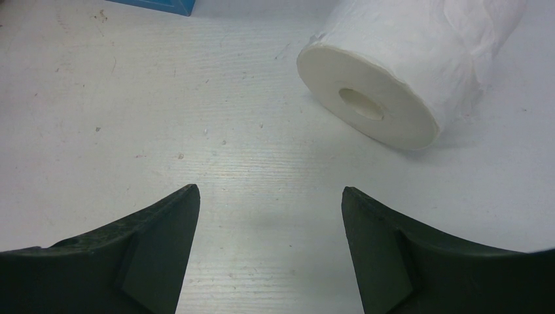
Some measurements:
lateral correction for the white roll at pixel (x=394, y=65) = right
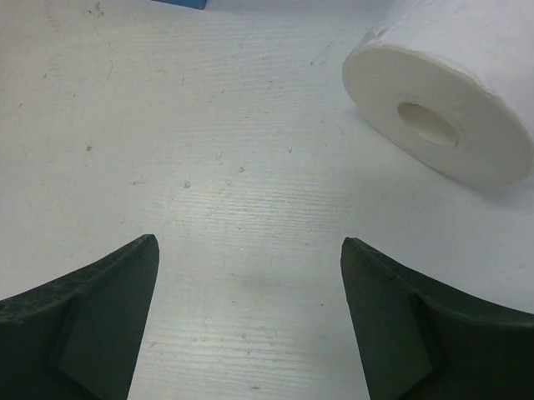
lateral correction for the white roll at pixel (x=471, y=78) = right
